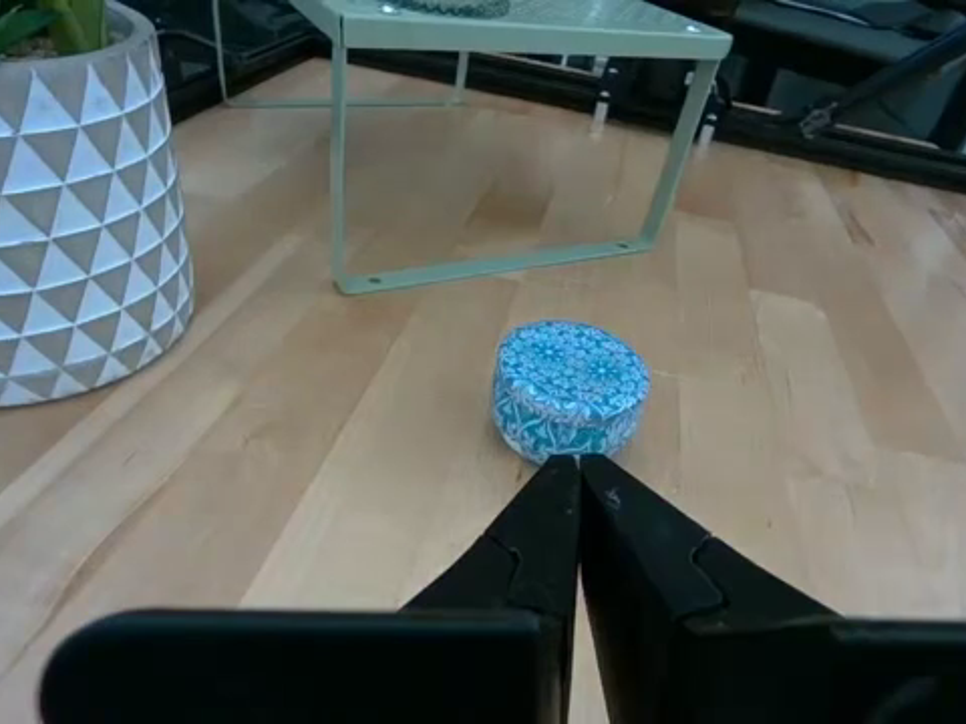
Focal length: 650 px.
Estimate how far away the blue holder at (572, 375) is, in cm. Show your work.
Actual size ~ 6.1 cm
Opposite edges: (494, 392), (649, 392)
Size in the image = 649 - 494 = 155 px
Depth = focal length * actual size / size in the image = 650 * 6.1 / 155 = 25.6 cm
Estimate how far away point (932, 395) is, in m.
0.35
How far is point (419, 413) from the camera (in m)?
0.28
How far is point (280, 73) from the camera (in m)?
0.63
